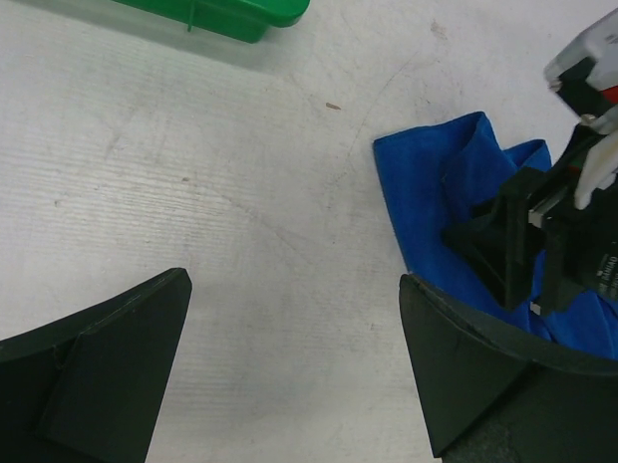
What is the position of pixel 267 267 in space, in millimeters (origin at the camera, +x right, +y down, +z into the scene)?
(-29, 25, 272)

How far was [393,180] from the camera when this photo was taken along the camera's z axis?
307 mm

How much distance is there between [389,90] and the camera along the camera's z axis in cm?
31.7

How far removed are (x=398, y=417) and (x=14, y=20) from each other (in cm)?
36.9

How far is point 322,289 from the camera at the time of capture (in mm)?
286

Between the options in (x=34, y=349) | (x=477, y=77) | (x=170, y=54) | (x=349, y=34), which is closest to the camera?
(x=34, y=349)

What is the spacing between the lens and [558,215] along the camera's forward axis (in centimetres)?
19.5

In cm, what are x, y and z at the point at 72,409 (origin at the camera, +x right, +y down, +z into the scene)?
(-4.8, 3.6, 7.7)

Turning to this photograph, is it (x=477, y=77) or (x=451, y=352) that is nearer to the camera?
(x=451, y=352)

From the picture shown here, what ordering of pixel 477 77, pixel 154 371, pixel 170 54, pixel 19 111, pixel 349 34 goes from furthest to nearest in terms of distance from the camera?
1. pixel 477 77
2. pixel 349 34
3. pixel 170 54
4. pixel 19 111
5. pixel 154 371

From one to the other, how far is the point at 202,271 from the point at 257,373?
0.261 ft

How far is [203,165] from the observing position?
0.850 ft

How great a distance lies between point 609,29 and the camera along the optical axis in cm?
15.8

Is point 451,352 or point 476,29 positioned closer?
point 451,352

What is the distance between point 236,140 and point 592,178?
20.7 centimetres

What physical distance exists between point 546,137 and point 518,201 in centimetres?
23.3

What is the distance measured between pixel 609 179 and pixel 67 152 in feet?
0.980

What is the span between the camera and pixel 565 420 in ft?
0.180

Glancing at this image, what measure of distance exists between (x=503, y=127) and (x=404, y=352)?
8.88 inches

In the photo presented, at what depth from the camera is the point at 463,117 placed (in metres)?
0.330

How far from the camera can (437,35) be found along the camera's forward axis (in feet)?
1.114

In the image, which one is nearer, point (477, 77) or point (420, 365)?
point (420, 365)

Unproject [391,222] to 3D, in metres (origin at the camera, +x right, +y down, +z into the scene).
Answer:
(0.065, -0.007, 0.311)
